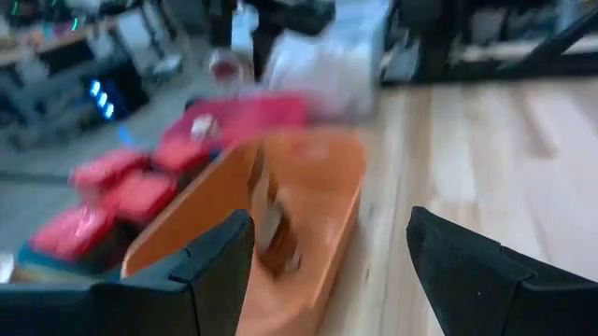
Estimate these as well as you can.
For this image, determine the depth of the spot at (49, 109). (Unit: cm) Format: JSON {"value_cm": 308.3}
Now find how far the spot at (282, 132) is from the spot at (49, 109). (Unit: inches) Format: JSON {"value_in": 149.6}
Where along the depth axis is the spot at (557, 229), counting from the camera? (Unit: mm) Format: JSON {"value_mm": 281}
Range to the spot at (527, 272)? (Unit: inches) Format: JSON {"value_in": 2.4}
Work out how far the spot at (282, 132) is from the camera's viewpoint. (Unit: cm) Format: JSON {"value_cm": 35.7}
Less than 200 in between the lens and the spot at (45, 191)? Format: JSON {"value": true}
